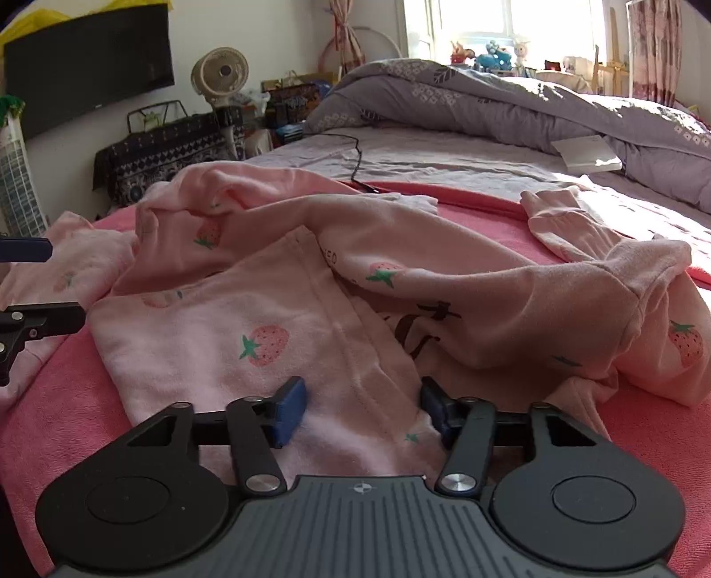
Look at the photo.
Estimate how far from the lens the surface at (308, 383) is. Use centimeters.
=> Depth: 15.7 centimeters.
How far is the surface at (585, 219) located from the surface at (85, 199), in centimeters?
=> 176.2 centimeters
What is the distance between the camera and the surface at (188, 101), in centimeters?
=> The depth is 139.0 centimeters.
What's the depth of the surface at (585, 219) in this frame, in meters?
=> About 0.287 meters from the camera.
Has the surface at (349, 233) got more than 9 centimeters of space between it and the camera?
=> Yes.
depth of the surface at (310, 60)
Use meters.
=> About 2.090 meters.
